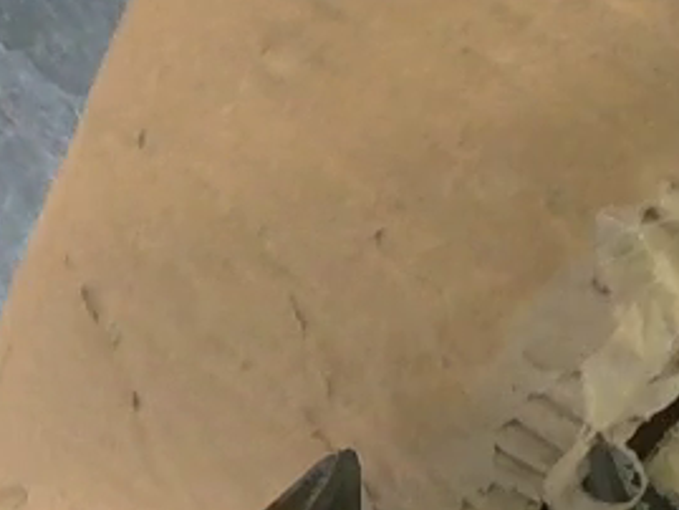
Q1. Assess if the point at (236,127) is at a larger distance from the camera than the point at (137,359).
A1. No

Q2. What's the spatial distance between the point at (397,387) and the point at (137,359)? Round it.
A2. About 4 cm

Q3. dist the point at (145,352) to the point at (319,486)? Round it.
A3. About 5 cm

